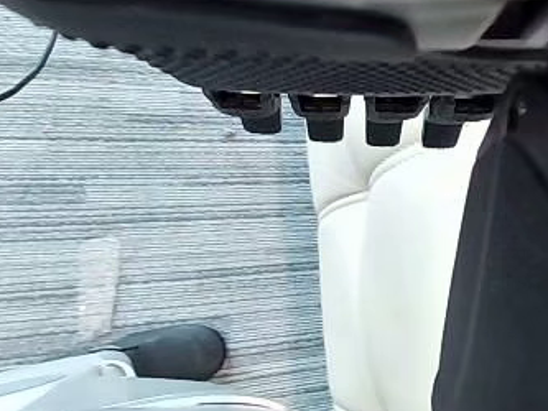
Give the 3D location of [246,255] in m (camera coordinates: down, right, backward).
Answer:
(0.061, -0.032, -0.614)

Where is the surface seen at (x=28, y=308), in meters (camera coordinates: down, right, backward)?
(0.108, -0.253, -0.584)

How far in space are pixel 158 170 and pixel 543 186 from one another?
589mm

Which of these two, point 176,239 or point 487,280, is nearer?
point 487,280

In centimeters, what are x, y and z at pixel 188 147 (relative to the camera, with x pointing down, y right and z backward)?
(-7.0, -10.1, -62.0)

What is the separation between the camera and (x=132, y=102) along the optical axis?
617 mm

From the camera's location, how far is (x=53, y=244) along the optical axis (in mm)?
592

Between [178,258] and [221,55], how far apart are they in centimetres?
55.1

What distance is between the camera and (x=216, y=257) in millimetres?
610

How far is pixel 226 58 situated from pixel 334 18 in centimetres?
2.3

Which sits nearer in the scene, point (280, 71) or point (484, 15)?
point (484, 15)

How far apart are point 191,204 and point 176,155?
0.062 meters

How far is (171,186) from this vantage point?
2.009 ft

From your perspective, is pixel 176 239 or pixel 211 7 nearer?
pixel 211 7

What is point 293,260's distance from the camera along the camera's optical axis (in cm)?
62.1

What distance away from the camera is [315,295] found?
0.620 metres

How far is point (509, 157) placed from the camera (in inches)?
2.02

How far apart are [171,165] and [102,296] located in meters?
0.163

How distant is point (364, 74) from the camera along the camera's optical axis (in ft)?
0.241

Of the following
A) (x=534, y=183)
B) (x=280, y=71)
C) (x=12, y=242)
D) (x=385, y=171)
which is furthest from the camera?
(x=12, y=242)

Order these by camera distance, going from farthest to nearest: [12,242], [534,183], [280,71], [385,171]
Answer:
1. [12,242]
2. [385,171]
3. [280,71]
4. [534,183]

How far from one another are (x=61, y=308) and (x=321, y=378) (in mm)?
300

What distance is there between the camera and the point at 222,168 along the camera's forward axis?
0.622m
